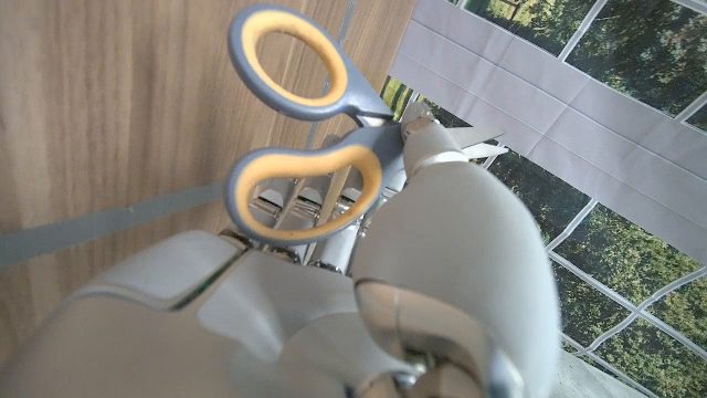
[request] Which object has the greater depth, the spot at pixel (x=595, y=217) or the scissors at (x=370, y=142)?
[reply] spot at pixel (x=595, y=217)
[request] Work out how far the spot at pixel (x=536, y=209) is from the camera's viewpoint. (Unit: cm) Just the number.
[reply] 50.5
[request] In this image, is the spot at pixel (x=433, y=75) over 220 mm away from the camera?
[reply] yes
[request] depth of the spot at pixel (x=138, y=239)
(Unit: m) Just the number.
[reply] 0.188
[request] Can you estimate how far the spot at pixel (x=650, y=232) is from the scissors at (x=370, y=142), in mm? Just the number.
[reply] 633
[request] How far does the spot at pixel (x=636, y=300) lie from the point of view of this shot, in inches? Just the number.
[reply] 19.2
